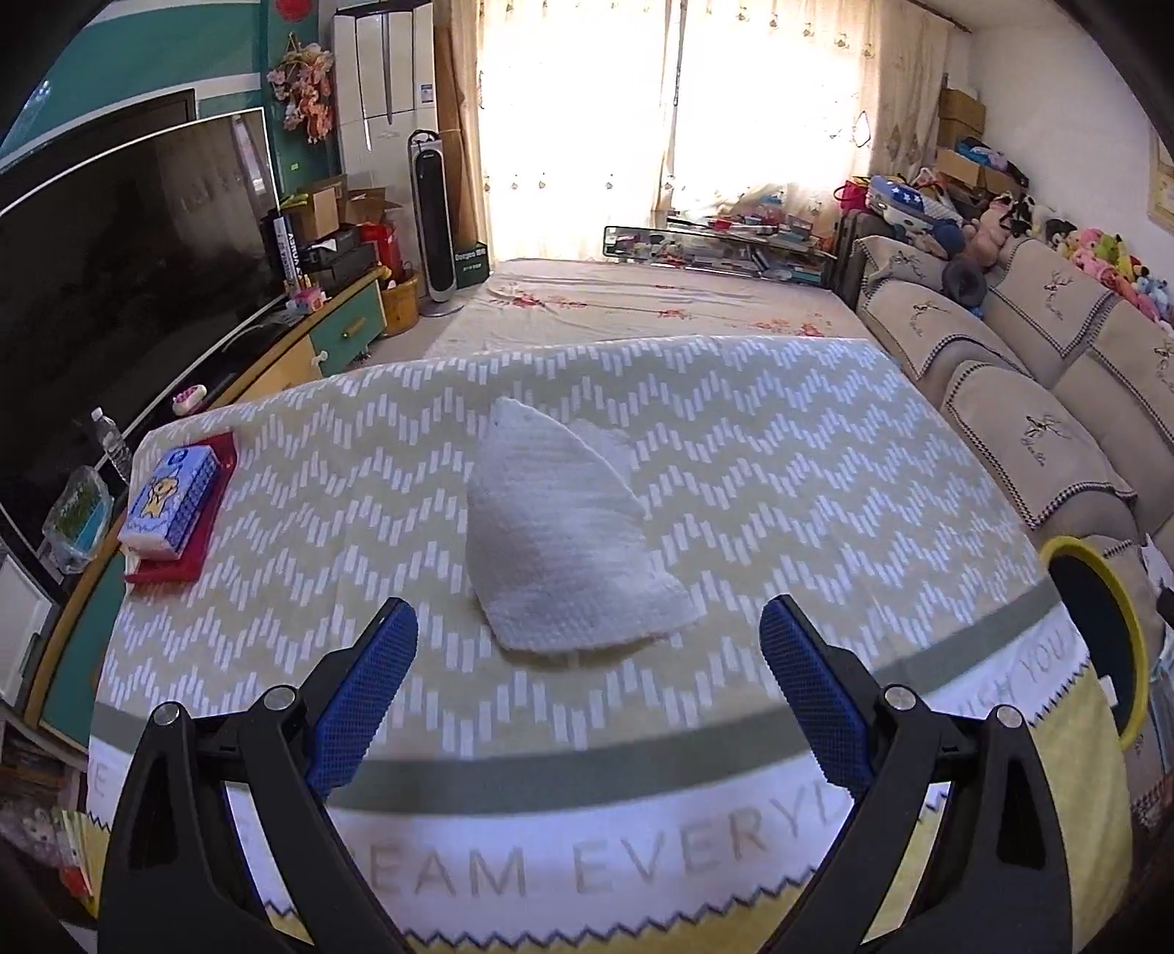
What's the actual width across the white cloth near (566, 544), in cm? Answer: 6.8 cm
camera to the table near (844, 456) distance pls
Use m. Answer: 0.247 m
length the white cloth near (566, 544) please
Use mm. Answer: 103 mm
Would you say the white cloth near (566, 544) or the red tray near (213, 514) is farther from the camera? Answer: the red tray
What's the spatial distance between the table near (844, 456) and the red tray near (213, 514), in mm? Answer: 392 mm
